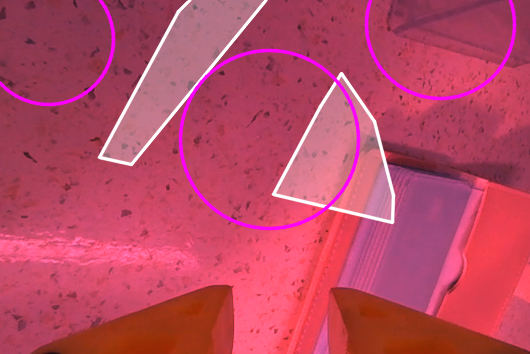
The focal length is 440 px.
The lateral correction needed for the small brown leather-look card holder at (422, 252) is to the right.
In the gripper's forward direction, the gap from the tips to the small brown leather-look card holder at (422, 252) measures 9.0 centimeters.
